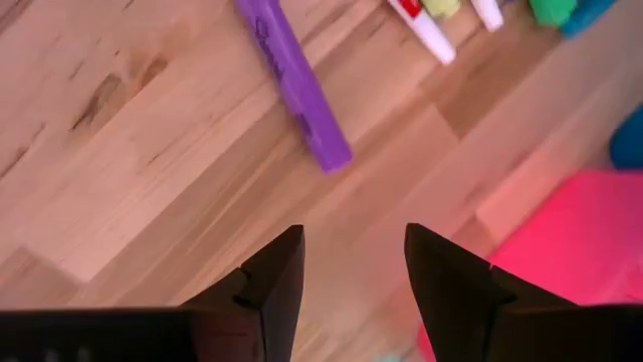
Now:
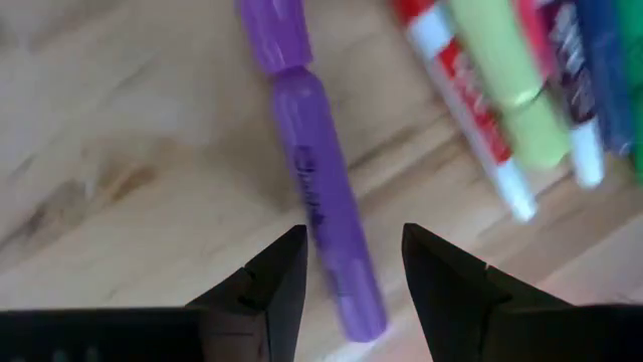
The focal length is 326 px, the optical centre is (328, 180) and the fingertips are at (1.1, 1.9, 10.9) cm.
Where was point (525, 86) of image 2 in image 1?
out of view
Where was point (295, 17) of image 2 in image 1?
out of view
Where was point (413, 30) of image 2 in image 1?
out of view
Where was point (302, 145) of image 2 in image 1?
[258, 16]
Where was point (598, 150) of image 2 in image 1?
[496, 0]
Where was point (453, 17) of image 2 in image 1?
out of view
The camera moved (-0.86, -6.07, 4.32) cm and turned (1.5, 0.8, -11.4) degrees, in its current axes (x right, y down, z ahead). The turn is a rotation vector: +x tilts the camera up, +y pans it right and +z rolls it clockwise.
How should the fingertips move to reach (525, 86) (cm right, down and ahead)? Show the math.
In image 1: out of view, so can't triangulate
Depth ≈ 11.2 cm
Right of the camera = (x - centre x) * depth / focal length = (525 - 328) * 11.2 / 326 = 6.8 cm
Down from the camera = (y - centre y) * depth / focal length = (86 - 180) * 11.2 / 326 = -3.2 cm
Offset = (right, down, depth) - fingertips = (6.8, -3.2, 11.2) - (1.1, 1.9, 10.9) = (5.7, -5.1, 0.3) cm
Between the fingers? no
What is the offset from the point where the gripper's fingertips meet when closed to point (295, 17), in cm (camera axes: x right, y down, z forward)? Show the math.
In image 1: out of view, so can't triangulate
Depth ≈ 9.3 cm
Right of the camera = (x - centre x) * depth / focal length = (295 - 328) * 9.3 / 326 = -0.9 cm
Down from the camera = (y - centre y) * depth / focal length = (17 - 180) * 9.3 / 326 = -4.7 cm
Offset = (right, down, depth) - fingertips = (-0.9, -4.7, 9.3) - (1.1, 1.9, 10.9) = (-2.0, -6.6, -1.6) cm
Between the fingers? no
